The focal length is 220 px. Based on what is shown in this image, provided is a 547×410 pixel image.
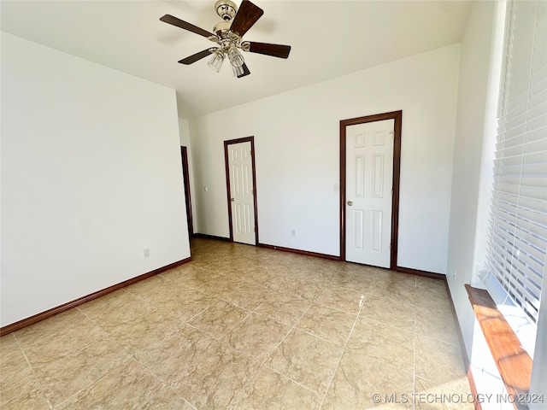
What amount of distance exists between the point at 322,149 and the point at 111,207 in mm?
2861

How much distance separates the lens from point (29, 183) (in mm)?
2049

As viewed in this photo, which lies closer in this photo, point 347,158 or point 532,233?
point 532,233

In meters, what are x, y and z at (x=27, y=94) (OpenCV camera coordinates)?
(-2.28, -1.03, 2.02)

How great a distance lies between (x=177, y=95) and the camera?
347 centimetres

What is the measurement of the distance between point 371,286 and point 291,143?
7.58 feet

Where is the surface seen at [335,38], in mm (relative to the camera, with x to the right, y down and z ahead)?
(617, -1664, 2168)

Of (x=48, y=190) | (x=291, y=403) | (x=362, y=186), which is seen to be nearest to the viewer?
(x=291, y=403)

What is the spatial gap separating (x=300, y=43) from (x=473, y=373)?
2.99 metres

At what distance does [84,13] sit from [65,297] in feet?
8.78

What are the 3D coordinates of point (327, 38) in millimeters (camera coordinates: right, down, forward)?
(544, -1667, 2184)

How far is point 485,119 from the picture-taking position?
4.24 feet

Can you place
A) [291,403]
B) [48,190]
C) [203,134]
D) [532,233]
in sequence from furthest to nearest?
[203,134]
[48,190]
[291,403]
[532,233]

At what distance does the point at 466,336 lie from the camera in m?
1.48

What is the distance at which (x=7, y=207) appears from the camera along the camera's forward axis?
1947mm

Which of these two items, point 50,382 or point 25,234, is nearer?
point 50,382

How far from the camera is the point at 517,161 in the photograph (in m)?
1.01

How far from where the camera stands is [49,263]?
2186mm

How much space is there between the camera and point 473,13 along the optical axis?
1711 millimetres

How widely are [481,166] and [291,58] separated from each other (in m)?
2.15

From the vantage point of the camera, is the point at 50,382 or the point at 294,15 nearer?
the point at 50,382

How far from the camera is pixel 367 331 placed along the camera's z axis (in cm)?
180

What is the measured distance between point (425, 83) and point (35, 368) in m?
4.38
